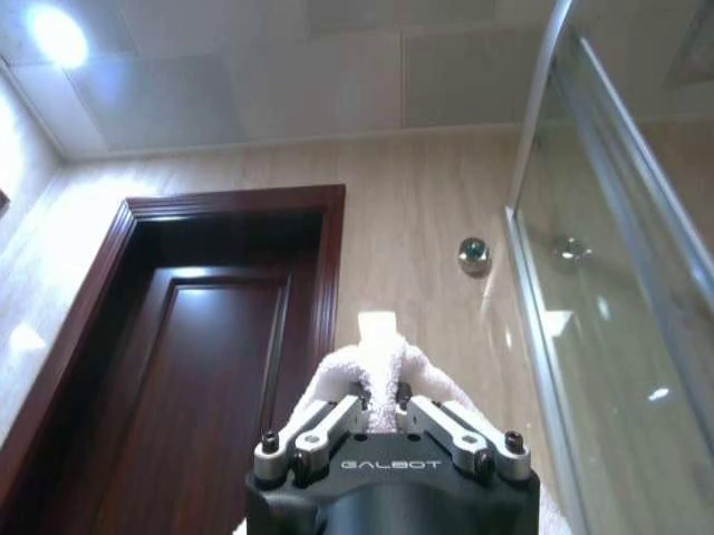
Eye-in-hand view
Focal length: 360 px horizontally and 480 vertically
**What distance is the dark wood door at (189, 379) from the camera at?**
1.12 meters.

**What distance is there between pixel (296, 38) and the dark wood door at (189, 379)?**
0.91 meters.

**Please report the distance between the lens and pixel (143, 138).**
1.50 meters.

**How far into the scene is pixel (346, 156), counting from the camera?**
1.40 meters.

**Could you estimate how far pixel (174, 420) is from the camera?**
1.05 meters.

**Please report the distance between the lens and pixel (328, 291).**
1.08 meters.

